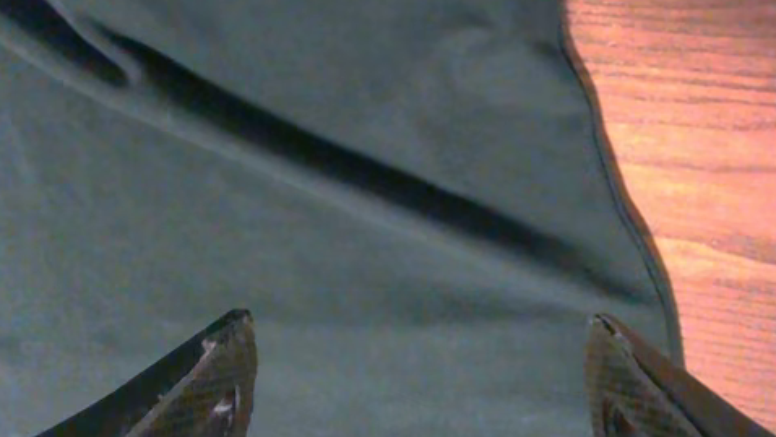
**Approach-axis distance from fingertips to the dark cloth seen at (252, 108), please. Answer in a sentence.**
That'd be 0.176 meters.

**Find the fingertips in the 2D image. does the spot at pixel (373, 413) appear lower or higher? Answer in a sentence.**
The spot at pixel (373, 413) is lower in the 2D image.

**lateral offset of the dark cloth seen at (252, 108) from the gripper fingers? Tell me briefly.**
0.085 meters to the left, approximately.

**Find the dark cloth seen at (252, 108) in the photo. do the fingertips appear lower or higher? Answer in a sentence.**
In the photo, the fingertips appear lower than the dark cloth seen at (252, 108).

